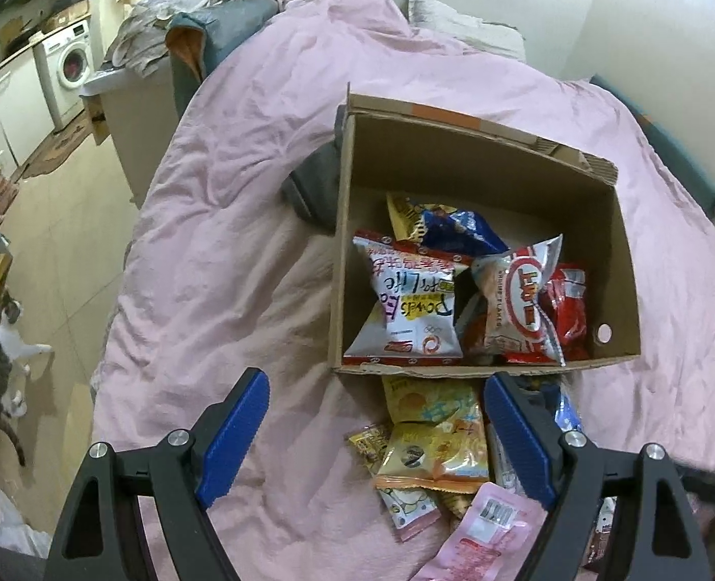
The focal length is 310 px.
Range to the spot at x=411, y=549? Give it in cm. Roughly is fine. Reply in plain English. -> Estimated at 17 cm.
Range to the spot at x=525, y=109? Give it in cm. Roughly is fine. Reply in plain English. -> Estimated at 63 cm.
Range to the spot at x=429, y=145? Give it in cm. Roughly is fine. Reply in plain English. -> Estimated at 23 cm.
Range to the spot at x=146, y=340? Give it in cm. Roughly is fine. Reply in plain English. -> Estimated at 24 cm.
Range to the spot at x=112, y=255? Give it in cm. Roughly is fine. Reply in plain English. -> Estimated at 82 cm.
Range to the spot at x=242, y=188? Give it in cm. Roughly is fine. Reply in plain English. -> Estimated at 35 cm.
